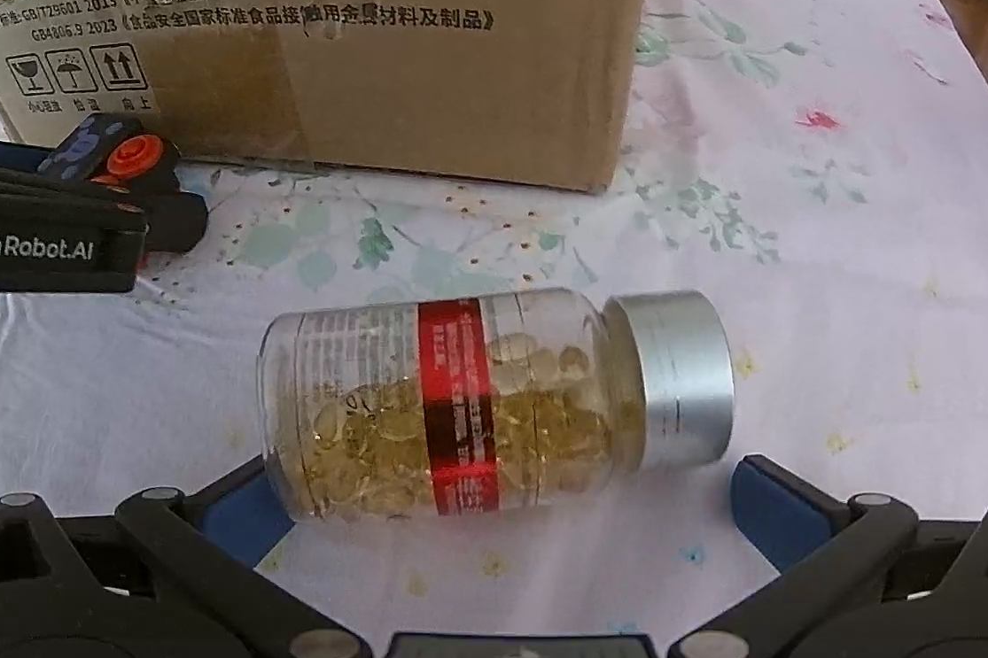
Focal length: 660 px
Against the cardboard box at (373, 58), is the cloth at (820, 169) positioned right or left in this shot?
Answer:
right
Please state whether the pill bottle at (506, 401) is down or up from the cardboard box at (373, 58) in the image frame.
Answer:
down
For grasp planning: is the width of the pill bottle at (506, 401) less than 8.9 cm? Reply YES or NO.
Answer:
YES
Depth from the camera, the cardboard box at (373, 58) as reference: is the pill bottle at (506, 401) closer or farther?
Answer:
closer
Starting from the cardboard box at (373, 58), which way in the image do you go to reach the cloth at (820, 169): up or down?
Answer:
down
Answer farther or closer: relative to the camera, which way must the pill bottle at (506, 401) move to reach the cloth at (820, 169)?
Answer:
farther
